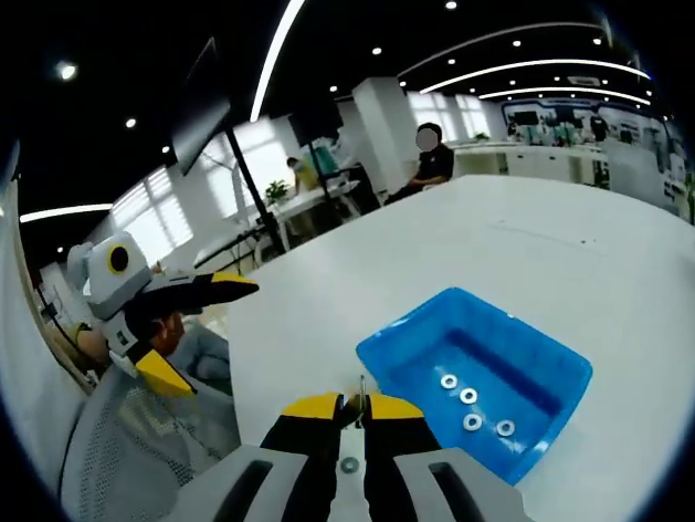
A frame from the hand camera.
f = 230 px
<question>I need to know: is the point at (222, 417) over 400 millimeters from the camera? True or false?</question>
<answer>False</answer>
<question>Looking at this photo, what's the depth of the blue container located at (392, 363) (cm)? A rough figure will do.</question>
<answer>Approximately 21 centimeters.</answer>
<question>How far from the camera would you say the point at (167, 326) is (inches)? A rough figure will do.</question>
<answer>Its depth is about 7 inches.</answer>
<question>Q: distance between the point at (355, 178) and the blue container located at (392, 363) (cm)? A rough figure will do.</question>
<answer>The distance is about 238 centimeters.</answer>
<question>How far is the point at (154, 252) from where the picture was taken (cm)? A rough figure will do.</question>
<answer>Roughly 316 centimeters.</answer>
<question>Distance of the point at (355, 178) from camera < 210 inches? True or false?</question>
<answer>True</answer>
